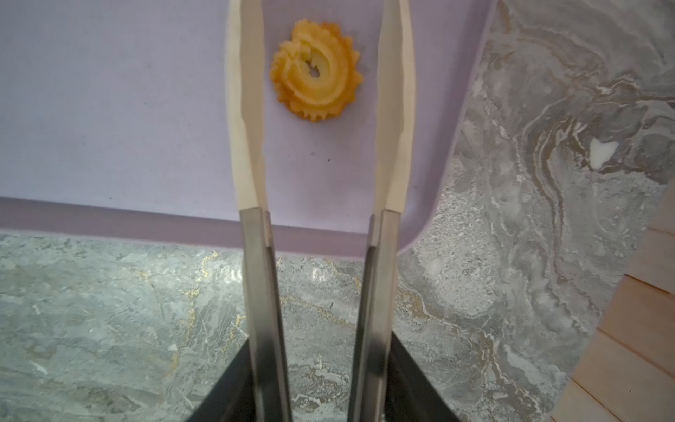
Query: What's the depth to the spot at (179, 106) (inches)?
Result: 4.4 in.
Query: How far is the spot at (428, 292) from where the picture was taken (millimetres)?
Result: 169 mm.
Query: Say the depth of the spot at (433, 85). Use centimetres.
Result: 12.3 cm.
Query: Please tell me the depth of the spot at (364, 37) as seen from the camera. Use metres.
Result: 0.113 m.
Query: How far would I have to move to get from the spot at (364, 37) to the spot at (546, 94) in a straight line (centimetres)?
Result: 11.3 cm.
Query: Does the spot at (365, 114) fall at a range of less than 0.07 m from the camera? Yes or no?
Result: No.
